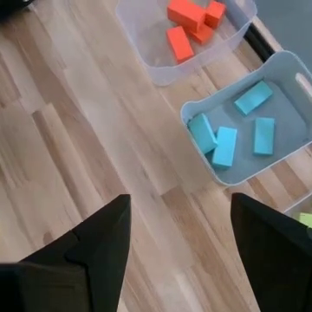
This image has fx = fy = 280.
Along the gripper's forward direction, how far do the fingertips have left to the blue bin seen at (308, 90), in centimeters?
~33.3 centimeters

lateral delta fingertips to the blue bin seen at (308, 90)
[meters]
right: 0.216 meters

